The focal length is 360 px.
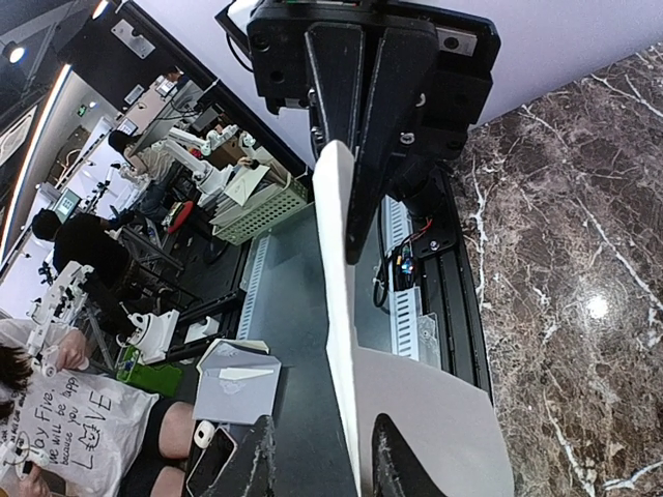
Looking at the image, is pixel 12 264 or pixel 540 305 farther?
pixel 12 264

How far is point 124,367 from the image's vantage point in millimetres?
2212

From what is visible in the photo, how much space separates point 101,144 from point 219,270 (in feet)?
6.68

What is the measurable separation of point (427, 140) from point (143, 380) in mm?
2416

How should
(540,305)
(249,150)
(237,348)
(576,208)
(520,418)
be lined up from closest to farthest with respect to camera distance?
(520,418) → (540,305) → (576,208) → (237,348) → (249,150)

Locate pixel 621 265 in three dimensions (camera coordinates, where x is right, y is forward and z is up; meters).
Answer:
(0.348, 0.312, -0.019)

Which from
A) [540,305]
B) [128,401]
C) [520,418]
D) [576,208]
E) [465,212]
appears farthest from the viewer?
[128,401]

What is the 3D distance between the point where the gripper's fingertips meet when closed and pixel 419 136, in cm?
12.5

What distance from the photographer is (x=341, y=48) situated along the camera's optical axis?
0.348 feet

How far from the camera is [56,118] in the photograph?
3595 millimetres

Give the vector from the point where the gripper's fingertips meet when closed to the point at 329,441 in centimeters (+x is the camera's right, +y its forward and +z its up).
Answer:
(1.1, 34.9, -21.4)

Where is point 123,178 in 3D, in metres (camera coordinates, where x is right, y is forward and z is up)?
(-2.045, 3.233, 0.729)

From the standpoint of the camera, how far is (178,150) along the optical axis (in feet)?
3.92

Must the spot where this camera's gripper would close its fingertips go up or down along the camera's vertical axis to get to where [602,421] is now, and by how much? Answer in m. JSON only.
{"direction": "down", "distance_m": 0.118}

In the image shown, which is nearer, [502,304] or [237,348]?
[502,304]

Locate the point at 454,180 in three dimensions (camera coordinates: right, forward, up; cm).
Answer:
(22.9, 58.0, 11.9)

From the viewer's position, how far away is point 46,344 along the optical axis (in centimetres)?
65.1

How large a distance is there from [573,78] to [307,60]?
2.276 ft

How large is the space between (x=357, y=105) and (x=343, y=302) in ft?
0.20

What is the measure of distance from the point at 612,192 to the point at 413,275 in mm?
319

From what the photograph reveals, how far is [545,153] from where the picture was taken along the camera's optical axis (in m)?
0.47

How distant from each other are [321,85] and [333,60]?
10 mm

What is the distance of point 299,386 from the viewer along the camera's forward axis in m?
0.54

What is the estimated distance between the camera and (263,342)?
2.110ft

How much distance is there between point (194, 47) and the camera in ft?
1.90

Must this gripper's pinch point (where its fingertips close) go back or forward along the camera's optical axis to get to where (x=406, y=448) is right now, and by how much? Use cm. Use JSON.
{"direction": "back", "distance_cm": 2.1}
